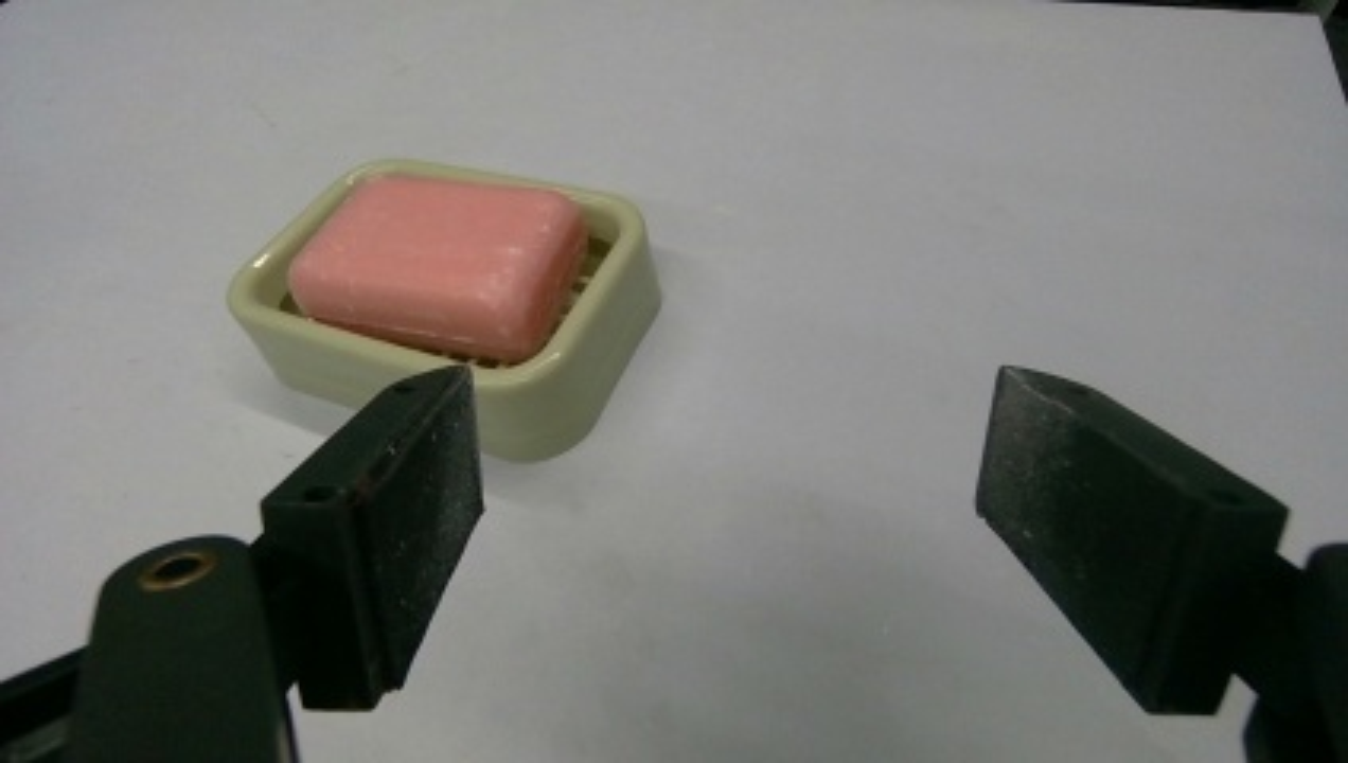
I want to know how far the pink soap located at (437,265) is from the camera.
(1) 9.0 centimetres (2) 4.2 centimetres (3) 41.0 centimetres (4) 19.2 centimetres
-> (4) 19.2 centimetres
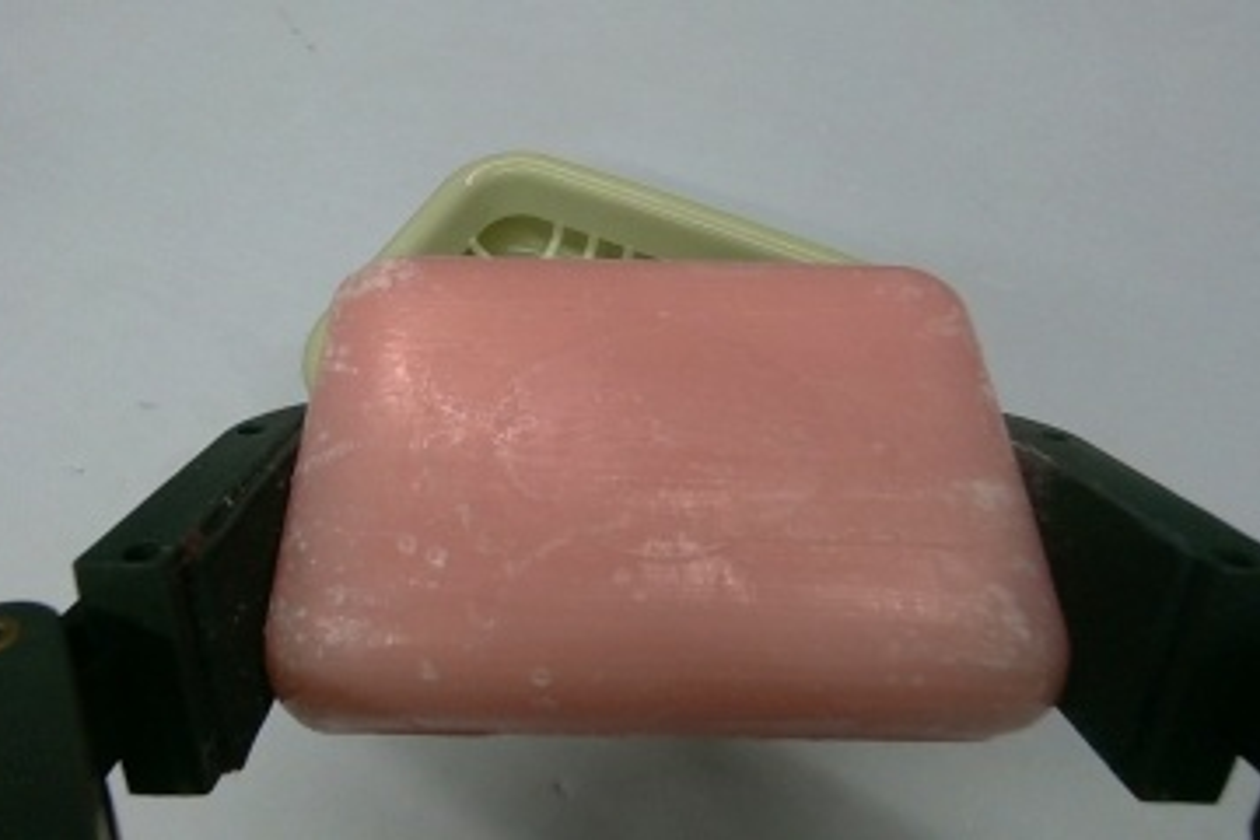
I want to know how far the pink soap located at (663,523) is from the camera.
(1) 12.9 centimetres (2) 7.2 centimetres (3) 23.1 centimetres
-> (2) 7.2 centimetres
